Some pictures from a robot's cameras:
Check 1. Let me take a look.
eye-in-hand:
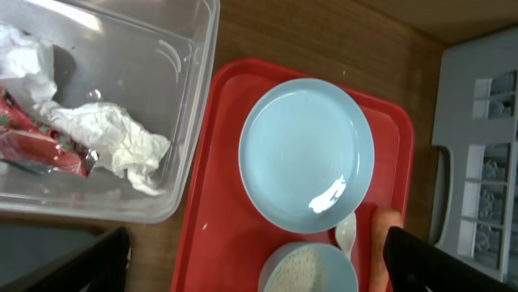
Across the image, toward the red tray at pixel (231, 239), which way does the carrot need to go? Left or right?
left

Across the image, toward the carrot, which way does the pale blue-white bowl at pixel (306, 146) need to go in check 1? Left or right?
right

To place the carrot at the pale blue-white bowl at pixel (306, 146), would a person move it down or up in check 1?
up

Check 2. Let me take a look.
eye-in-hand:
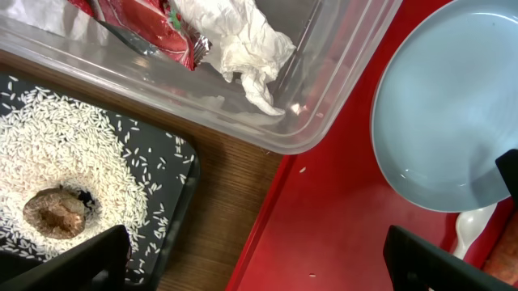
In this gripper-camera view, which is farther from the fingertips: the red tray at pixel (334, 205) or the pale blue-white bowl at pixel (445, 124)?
pale blue-white bowl

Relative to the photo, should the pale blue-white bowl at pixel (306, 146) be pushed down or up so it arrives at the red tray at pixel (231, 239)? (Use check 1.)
down

